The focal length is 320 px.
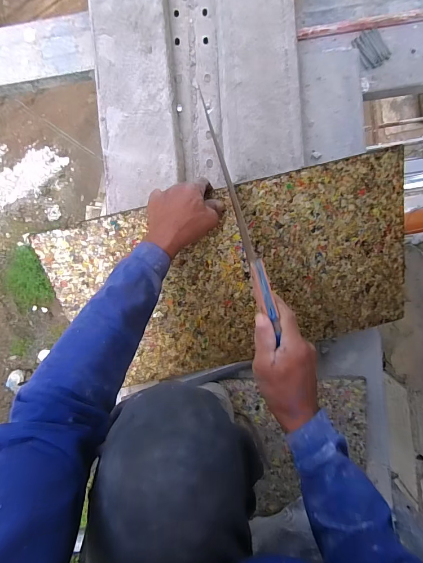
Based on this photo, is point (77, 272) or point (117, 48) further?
point (117, 48)

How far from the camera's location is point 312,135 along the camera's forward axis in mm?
700

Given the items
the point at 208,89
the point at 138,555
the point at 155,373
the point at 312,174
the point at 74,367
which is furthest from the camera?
the point at 208,89

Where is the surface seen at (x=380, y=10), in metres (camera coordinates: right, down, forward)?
(0.389, -0.626, 0.740)

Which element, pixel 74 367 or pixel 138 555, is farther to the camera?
pixel 74 367

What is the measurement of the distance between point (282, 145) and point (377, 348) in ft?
1.537

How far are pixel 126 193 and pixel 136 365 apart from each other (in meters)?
0.341

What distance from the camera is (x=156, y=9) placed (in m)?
0.640

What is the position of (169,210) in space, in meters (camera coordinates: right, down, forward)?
(-0.057, -0.096, 0.433)

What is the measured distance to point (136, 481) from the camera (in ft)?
0.744

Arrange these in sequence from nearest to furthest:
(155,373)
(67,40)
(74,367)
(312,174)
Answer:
(74,367) < (312,174) < (155,373) < (67,40)

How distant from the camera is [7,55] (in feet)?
2.681

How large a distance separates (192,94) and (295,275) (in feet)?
1.497

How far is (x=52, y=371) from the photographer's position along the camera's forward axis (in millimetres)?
307

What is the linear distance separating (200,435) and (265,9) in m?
0.777

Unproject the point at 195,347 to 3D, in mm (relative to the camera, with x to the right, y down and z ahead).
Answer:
(-29, 123, 598)

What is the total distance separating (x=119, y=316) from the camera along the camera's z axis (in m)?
0.347

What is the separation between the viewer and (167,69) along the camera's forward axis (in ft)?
2.116

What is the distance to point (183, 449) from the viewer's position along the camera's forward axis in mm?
235

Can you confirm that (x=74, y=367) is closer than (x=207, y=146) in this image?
Yes

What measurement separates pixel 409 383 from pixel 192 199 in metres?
0.946

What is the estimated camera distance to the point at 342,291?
0.584 m

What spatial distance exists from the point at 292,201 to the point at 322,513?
1.326ft
